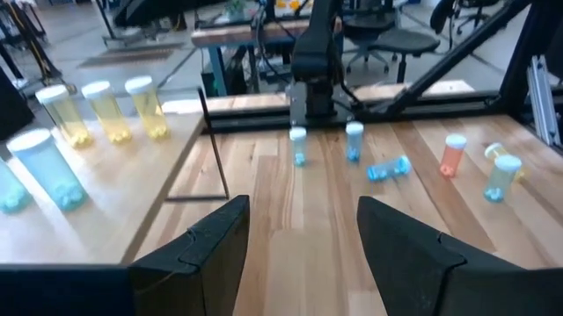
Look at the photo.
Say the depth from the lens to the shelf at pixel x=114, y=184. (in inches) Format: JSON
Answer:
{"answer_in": 9.8}
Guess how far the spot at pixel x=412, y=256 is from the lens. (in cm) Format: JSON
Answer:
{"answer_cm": 7.2}
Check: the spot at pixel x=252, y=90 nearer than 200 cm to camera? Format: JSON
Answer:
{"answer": false}
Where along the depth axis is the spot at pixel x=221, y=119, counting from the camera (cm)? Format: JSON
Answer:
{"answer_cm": 61.8}
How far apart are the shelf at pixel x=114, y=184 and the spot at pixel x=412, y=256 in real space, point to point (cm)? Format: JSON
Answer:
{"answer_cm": 25.2}
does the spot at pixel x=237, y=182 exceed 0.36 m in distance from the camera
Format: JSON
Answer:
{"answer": true}
